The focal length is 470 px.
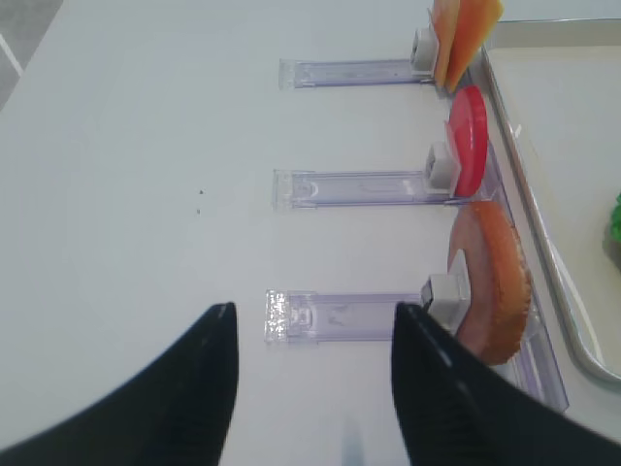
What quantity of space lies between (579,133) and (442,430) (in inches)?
16.22

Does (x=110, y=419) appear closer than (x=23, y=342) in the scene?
Yes

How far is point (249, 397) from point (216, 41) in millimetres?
407

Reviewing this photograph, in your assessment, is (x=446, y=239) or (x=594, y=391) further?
(x=446, y=239)

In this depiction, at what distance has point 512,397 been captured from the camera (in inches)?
3.04

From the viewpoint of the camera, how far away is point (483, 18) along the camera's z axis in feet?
1.306

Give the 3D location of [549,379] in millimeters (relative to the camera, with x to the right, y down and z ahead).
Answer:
(147, 104, 297)

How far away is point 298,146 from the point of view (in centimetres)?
44.9

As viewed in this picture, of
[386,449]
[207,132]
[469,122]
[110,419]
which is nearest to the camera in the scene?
[110,419]

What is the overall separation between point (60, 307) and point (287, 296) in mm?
176

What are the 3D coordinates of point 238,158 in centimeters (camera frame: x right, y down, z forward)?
(-6.9, -4.9, 44.5)

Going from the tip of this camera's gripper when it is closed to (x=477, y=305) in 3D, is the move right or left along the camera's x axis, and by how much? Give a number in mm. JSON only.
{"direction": "right", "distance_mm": 88}

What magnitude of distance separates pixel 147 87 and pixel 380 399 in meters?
0.395

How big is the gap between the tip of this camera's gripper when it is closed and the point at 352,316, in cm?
22.8

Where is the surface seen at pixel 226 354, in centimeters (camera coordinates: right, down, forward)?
(-1.9, 3.1, 10.4)

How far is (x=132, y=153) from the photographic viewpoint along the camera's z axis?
0.459 meters

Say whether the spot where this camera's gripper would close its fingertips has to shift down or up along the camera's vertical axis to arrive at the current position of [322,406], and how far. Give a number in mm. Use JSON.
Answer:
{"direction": "down", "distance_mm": 98}

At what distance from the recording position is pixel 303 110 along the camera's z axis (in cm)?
47.8

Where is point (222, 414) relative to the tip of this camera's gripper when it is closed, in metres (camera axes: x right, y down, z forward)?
(-0.020, 0.016, -0.019)

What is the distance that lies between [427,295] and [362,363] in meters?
0.075

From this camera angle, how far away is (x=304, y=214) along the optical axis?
1.313 feet

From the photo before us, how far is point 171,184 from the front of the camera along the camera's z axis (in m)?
0.432

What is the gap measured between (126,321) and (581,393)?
0.312m

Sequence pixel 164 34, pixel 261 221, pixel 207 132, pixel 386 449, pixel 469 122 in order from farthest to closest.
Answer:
pixel 164 34
pixel 207 132
pixel 261 221
pixel 469 122
pixel 386 449

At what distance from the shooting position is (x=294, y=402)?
0.313m

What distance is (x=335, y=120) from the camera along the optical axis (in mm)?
464

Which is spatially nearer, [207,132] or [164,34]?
[207,132]
